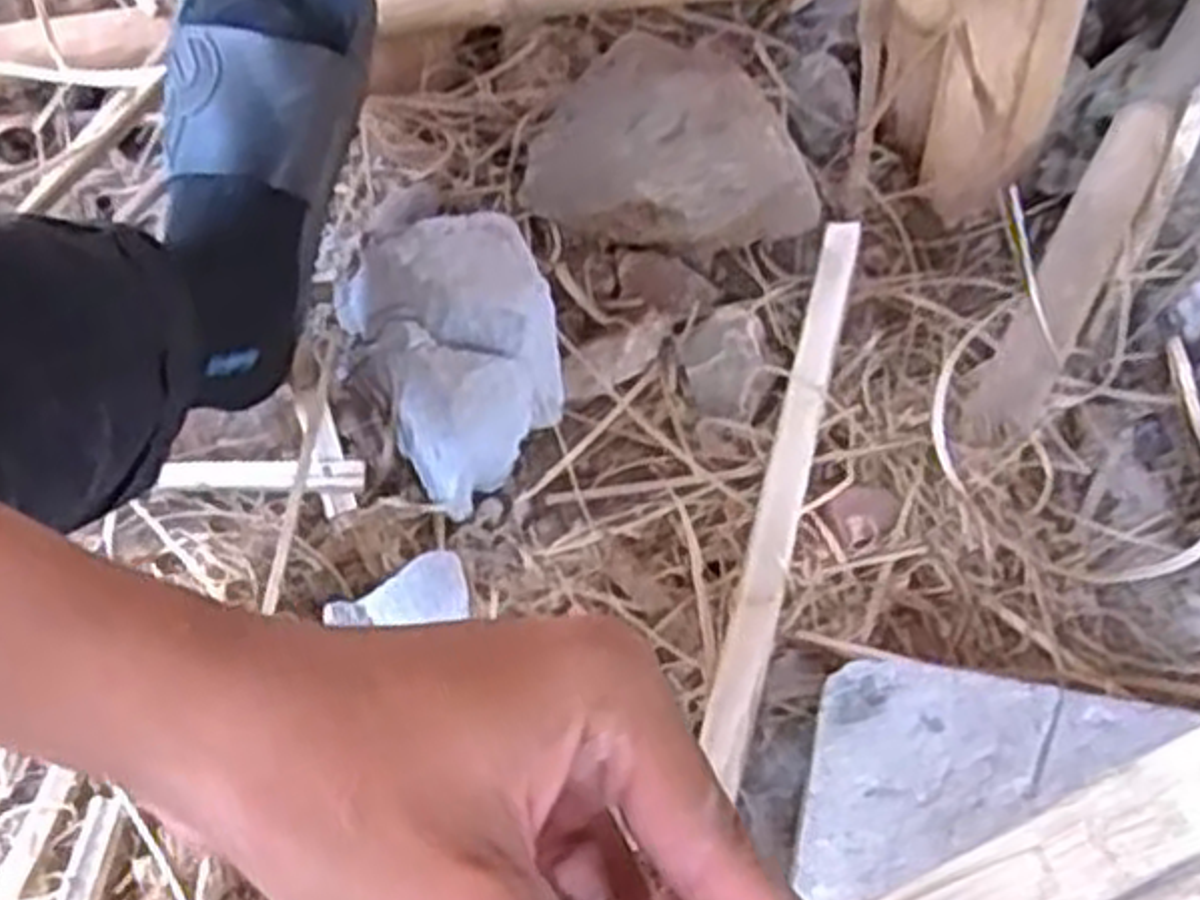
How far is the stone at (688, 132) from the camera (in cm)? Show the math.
Opposite edges: (520, 190), (818, 190)
Physical size ≈ 20.2 cm
Size in the image = 818 − 520 = 298 px
Focal length ≈ 1320 px
Distance = focal length × physical size ÷ size in the image = 1320 × 20.2 ÷ 298 = 89.5 cm
